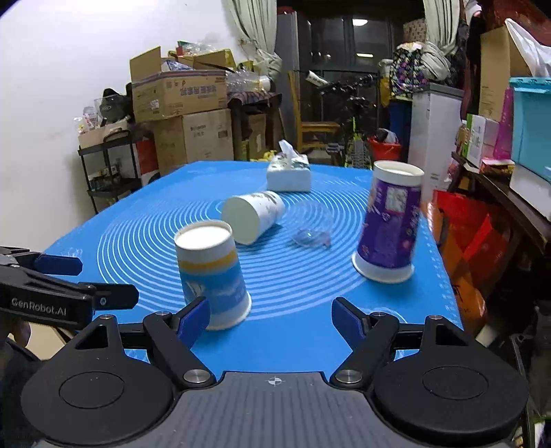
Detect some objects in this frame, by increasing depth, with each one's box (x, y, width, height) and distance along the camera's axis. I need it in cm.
1. blue and white paper cup: [174, 220, 77, 110]; 20.1 cm
2. blue and white paper cup: [352, 161, 72, 122]; 26.1 cm
3. white paper cup: [221, 191, 64, 54]; 33.4 cm
4. clear plastic cup: [285, 201, 48, 46]; 40.4 cm
5. white tissue box: [267, 153, 44, 39]; 50.6 cm
6. red shopping bag: [464, 214, 45, 74]; 62.0 cm
7. red shopping bag: [434, 191, 55, 60]; 84.3 cm
8. cardboard box: [130, 47, 97, 76]; 93.4 cm
9. cardboard box: [78, 119, 50, 30]; 97.8 cm
10. black metal rack: [78, 130, 64, 84]; 104.0 cm
11. cardboard box: [152, 109, 81, 67]; 111.8 cm
12. cardboard box: [176, 47, 61, 23]; 118.1 cm
13. black bicycle: [318, 75, 58, 94]; 145.4 cm
14. cardboard box: [248, 113, 19, 46]; 178.9 cm
15. red bucket: [368, 138, 34, 23]; 189.6 cm
16. wooden chair: [288, 71, 52, 82]; 205.5 cm

